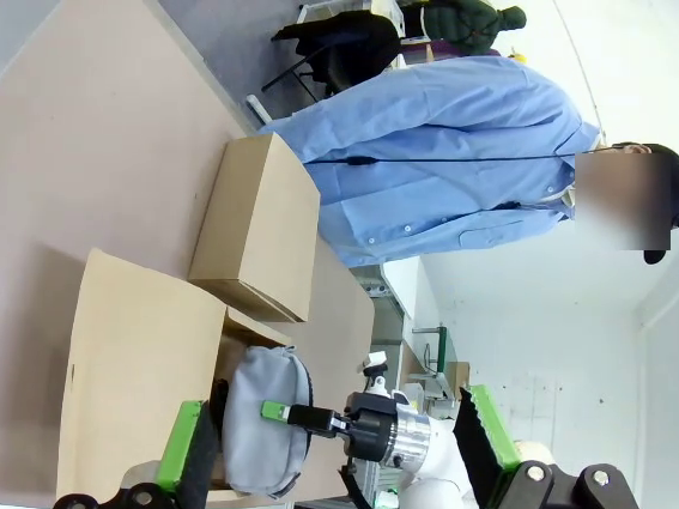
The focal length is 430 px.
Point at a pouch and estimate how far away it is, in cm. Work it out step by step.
Pixel: (260, 419)
Opposite edges: (264, 494), (269, 349)
Apparent size = sqrt((269 - 264)**2 + (494 - 349)**2) = 145 px
Real size ~ 20.2 cm
Depth = focal length * real size / apparent size = 430 * 20.2 / 145 = 59.9 cm
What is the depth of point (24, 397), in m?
0.35
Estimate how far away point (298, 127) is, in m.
0.83
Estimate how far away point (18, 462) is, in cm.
33.9
